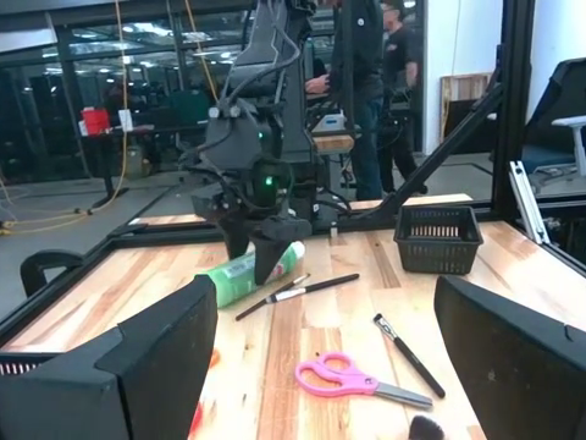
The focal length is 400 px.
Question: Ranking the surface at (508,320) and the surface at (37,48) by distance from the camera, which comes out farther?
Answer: The surface at (37,48)

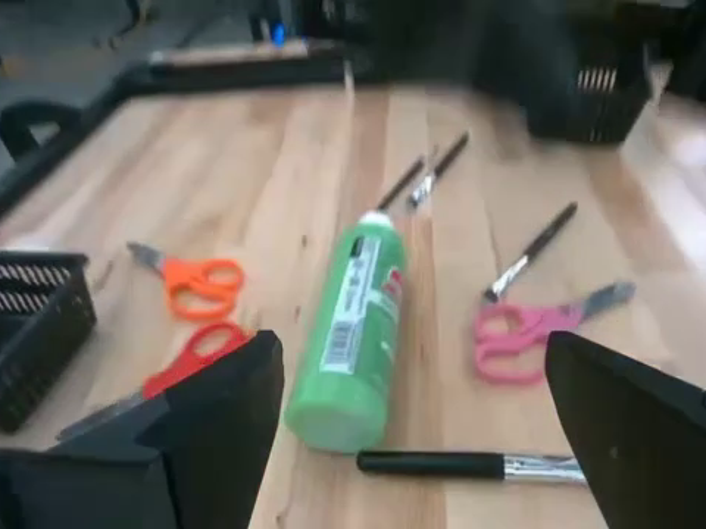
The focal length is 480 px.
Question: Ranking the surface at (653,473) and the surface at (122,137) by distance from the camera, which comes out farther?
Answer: The surface at (122,137)

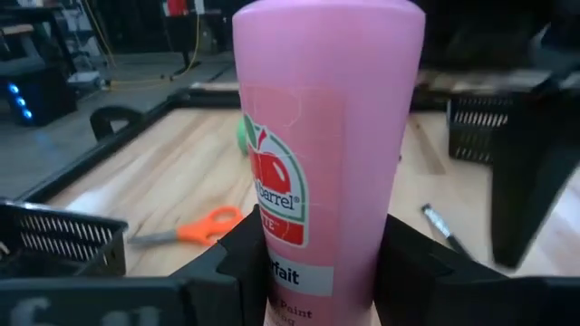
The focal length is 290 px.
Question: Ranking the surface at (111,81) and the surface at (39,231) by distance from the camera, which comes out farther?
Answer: The surface at (111,81)

